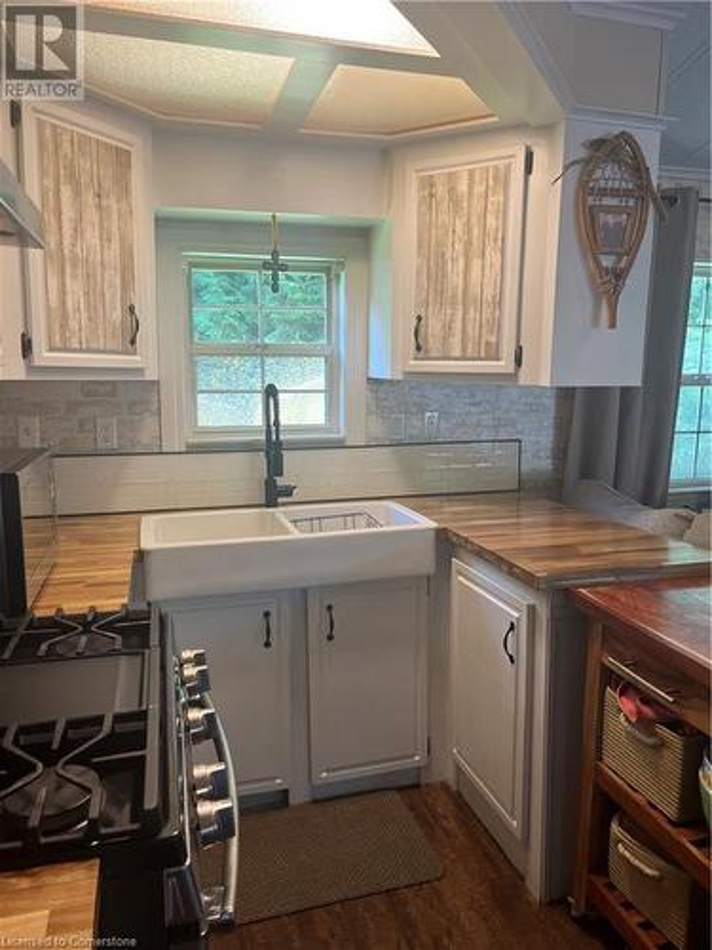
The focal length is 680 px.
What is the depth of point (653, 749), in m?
1.490
